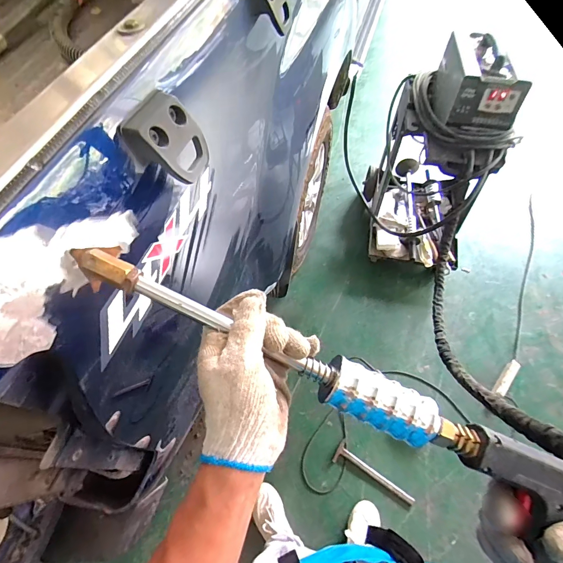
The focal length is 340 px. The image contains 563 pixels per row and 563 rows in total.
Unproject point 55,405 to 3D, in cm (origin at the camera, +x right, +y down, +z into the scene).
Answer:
(-23.4, 12.9, 35.2)

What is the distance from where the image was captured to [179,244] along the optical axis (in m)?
0.450

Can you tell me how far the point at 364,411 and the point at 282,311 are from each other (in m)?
1.257

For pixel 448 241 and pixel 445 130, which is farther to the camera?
pixel 448 241

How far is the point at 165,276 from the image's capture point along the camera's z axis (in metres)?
0.434

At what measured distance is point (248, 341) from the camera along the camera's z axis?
270mm

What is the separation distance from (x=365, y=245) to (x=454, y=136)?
2.204ft

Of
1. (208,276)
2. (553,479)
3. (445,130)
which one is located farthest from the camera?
(445,130)

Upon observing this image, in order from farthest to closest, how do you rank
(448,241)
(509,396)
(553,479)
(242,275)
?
1. (509,396)
2. (448,241)
3. (242,275)
4. (553,479)

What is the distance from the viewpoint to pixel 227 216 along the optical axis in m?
0.586

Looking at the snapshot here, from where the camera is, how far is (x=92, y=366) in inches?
13.64

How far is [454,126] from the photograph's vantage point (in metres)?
1.037

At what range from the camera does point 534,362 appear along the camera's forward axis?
4.648ft

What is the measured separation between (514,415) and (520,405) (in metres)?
1.029

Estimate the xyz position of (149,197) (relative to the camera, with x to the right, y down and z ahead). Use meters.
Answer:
(-0.147, -0.094, 0.379)

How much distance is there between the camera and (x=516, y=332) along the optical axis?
1466mm

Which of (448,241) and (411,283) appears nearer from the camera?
(448,241)

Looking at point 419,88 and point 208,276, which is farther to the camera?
point 419,88

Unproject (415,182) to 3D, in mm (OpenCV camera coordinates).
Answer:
(648, -479, 1646)

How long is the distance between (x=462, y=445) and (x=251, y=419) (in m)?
0.201

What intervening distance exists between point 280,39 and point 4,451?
0.713m

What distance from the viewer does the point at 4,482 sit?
44.9 cm

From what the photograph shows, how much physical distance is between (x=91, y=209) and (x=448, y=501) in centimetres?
143.1
